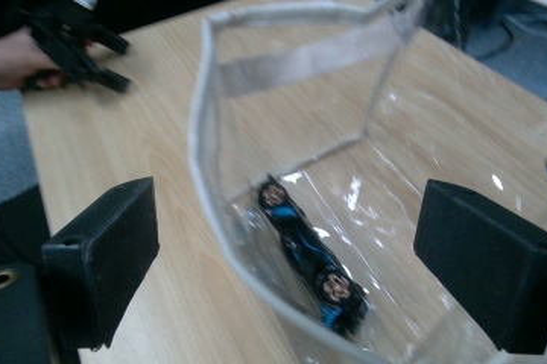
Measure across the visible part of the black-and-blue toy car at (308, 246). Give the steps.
True span ≈ 14.3 cm
Edge pixels: (268, 175), (356, 329)
Span in pixels = √((356 − 268)² + (329 − 175)²) = 177 px
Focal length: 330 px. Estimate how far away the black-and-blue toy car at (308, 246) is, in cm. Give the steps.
Depth = focal length × true span ÷ span in pixels = 330 × 14.3 ÷ 177 = 26.7 cm
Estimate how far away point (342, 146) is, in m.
0.395
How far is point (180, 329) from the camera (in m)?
0.282
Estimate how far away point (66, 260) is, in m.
0.062
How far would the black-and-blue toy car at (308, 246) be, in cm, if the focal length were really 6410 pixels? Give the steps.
Depth = focal length × true span ÷ span in pixels = 6410 × 14.3 ÷ 177 = 517.9 cm
